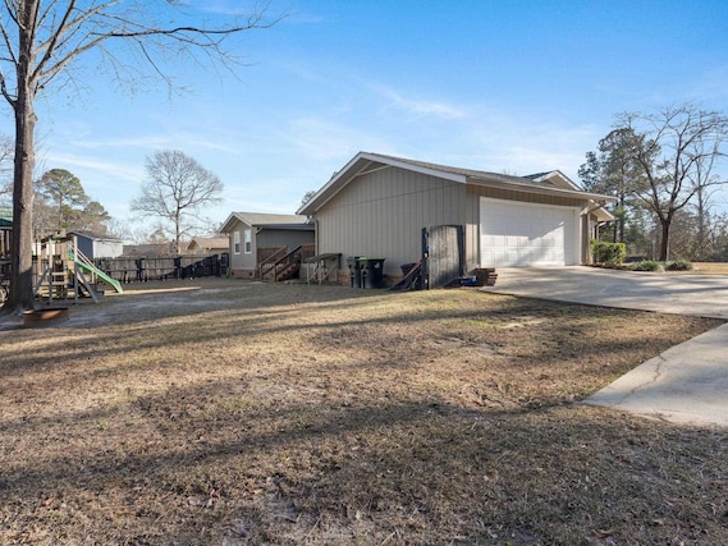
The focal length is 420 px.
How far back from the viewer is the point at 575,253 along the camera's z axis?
14.1 metres

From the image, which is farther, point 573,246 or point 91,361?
point 573,246

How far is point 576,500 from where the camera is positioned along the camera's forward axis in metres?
2.02

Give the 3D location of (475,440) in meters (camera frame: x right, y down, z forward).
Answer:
(0.70, 1.06, 2.70)

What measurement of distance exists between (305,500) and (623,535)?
140 cm

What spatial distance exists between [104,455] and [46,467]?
0.29m

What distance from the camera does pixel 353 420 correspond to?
121 inches

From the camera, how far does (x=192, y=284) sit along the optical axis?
17.7 metres

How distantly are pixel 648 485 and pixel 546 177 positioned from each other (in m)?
15.2

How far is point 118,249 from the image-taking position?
142 ft

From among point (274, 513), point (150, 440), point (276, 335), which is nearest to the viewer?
point (274, 513)

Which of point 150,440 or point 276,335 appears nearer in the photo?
point 150,440

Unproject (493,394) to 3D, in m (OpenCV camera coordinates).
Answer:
(1.10, 1.04, 3.64)

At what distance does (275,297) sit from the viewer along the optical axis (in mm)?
10763

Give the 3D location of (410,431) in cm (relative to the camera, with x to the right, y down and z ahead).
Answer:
(31, 106, 285)

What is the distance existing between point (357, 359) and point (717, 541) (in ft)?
11.1

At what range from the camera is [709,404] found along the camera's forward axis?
3.27m

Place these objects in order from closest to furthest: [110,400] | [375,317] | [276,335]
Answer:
[110,400] < [276,335] < [375,317]

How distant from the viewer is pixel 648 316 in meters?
6.35

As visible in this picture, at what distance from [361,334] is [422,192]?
7.23 m

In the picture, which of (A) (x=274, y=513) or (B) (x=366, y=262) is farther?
(B) (x=366, y=262)

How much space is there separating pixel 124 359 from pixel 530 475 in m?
4.52

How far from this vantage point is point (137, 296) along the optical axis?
1285 centimetres
